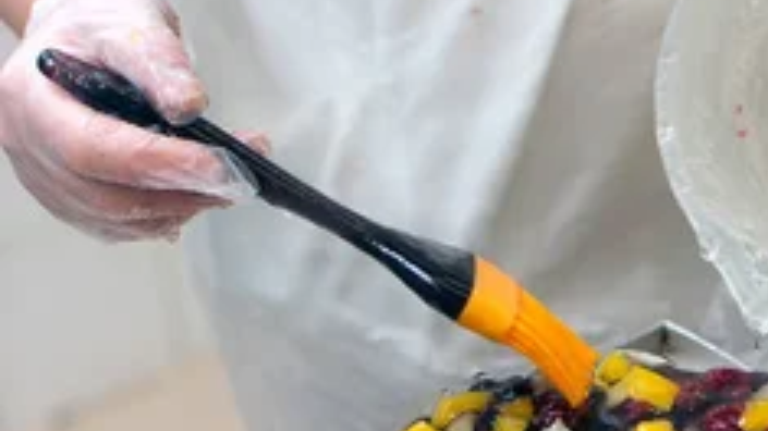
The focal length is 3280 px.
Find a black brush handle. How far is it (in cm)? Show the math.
Location: (279, 184)
Opposite edges: (40, 57), (472, 292)
Span in pixels = sqrt((472 - 40)**2 + (292 - 57)**2) = 492 px
Physical span ~ 16.5 cm
Depth = focal length * physical span / span in pixels = 3280 * 16.5 / 492 = 110.0 cm
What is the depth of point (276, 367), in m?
1.356
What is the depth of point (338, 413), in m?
1.353
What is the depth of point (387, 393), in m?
1.333
